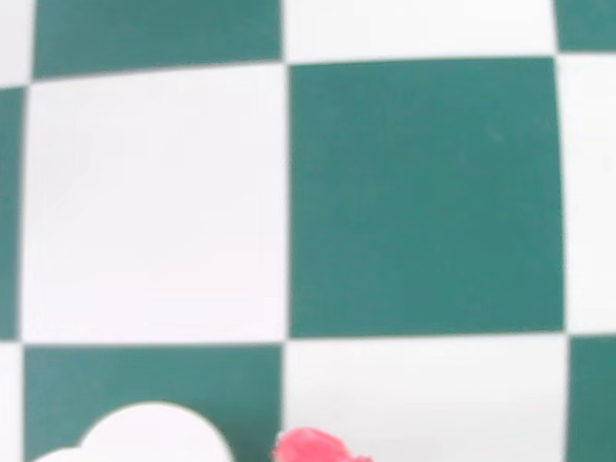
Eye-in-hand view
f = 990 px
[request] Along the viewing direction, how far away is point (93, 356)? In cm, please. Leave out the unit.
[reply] 13.3
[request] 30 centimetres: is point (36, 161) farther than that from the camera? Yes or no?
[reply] No.
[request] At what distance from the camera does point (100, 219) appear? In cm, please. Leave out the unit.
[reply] 13.5
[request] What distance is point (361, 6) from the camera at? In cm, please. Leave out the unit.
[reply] 13.3
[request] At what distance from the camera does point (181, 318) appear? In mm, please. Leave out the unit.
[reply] 132
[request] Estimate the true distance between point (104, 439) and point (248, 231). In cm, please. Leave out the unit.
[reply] 3.4
